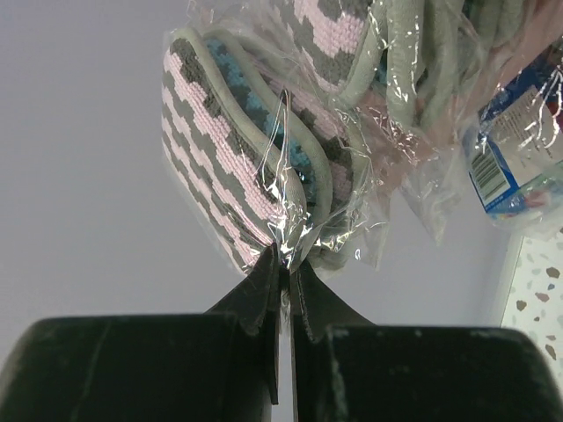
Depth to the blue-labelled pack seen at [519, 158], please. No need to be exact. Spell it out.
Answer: Twenty-one centimetres
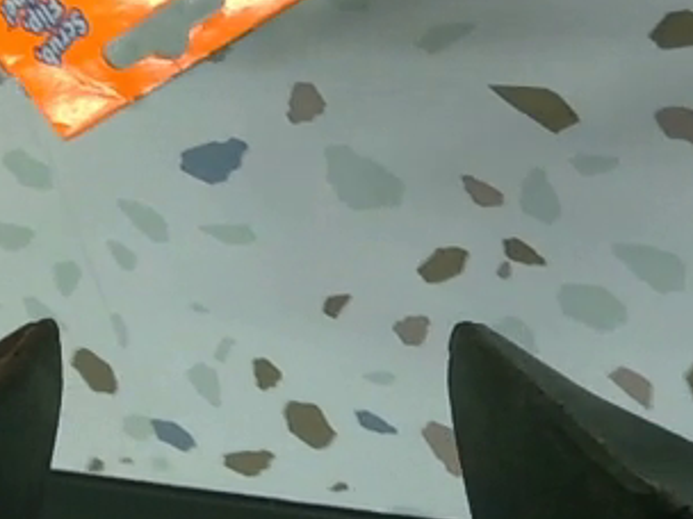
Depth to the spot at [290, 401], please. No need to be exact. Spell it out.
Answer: Twenty-six centimetres
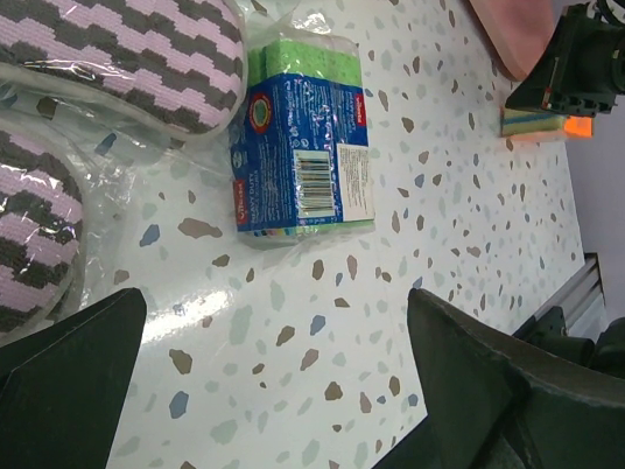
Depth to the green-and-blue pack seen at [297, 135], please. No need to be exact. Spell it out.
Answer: Twenty-six centimetres
